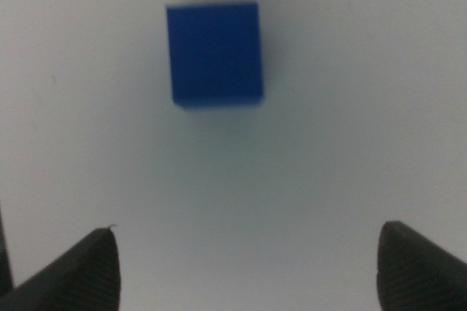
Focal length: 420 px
The approach-axis offset between the TCP and the blue cube is 13.1 centimeters.
Depth aside, aligning with the blue cube needs a move of 1.3 centimeters left and 3.4 centimeters up.
